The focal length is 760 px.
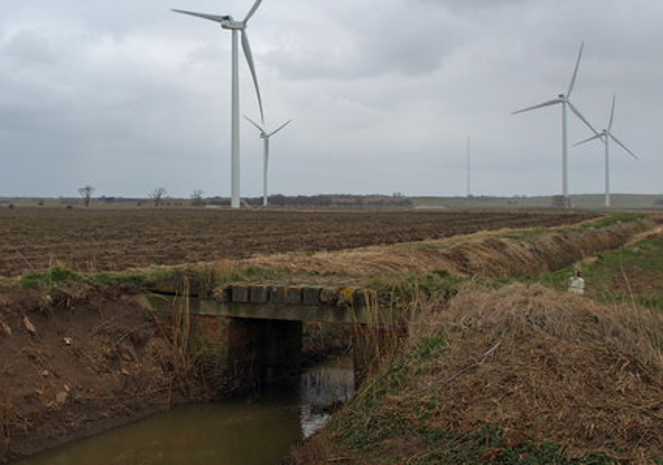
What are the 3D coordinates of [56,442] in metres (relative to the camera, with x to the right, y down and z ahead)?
(-4.12, 3.15, 11.08)

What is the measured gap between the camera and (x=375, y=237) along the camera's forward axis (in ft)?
139

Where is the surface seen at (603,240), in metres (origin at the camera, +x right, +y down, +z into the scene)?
(16.01, 0.48, 45.44)

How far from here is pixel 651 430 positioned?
7.99m

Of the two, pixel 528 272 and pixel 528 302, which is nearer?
pixel 528 302

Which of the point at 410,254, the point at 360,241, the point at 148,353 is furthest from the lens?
the point at 360,241

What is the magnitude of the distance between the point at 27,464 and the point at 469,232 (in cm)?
4008

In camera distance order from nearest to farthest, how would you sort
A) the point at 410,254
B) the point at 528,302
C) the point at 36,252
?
the point at 528,302 < the point at 410,254 < the point at 36,252

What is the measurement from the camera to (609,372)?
8.97 meters

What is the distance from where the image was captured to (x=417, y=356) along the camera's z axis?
10.6 metres

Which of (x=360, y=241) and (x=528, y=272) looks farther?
(x=360, y=241)

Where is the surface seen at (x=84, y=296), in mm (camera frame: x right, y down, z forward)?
(-4576, 1185, 13785)

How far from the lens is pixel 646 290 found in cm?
1951

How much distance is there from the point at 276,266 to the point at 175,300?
318 centimetres

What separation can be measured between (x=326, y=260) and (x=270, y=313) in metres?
4.54

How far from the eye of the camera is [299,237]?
4113cm

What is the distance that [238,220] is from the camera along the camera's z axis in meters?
69.0

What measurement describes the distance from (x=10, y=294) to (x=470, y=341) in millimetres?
7828

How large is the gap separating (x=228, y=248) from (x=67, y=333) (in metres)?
18.7

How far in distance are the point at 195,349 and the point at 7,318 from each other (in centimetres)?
361

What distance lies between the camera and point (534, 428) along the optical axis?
27.7 ft

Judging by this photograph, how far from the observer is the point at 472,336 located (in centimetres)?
1039

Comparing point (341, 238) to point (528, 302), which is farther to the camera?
point (341, 238)
